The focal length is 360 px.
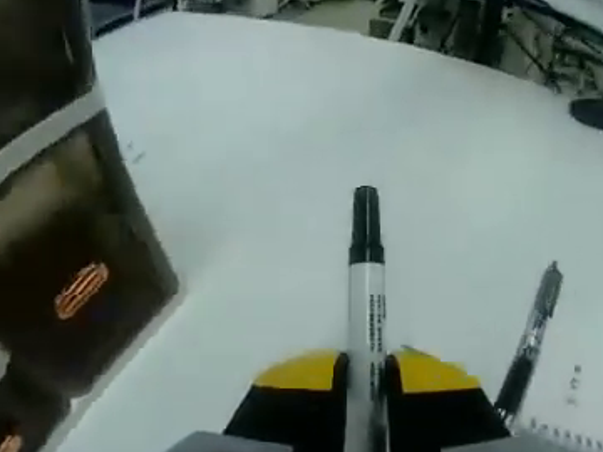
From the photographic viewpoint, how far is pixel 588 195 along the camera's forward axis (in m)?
0.276

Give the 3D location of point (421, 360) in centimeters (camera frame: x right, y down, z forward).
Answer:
(3.5, 4.2, 9.9)

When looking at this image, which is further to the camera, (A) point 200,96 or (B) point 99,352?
(A) point 200,96

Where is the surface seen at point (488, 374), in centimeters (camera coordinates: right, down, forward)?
(10.7, 9.3, 17.9)

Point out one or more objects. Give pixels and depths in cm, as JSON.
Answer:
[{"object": "white desk", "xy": [327, 128], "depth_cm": 36.4}, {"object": "black pen", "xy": [531, 332], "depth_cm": 18.4}, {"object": "spiral notebook", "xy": [587, 442], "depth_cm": 12.3}, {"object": "white marker", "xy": [364, 312], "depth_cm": 11.7}]

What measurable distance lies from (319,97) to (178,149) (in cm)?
18.1

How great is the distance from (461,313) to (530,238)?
0.101 meters

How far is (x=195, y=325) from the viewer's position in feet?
0.712

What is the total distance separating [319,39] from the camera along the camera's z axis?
1.891ft

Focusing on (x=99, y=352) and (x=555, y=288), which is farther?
(x=555, y=288)

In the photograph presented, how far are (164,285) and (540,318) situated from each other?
24.3cm

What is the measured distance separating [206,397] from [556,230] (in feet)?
0.978

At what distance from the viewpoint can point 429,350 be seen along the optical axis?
0.643ft

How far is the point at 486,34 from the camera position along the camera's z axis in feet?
1.972

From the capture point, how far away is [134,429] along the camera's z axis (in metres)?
0.167

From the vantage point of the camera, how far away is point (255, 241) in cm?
26.3

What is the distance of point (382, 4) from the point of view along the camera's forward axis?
6.525ft

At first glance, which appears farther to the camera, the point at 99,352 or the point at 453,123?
the point at 453,123
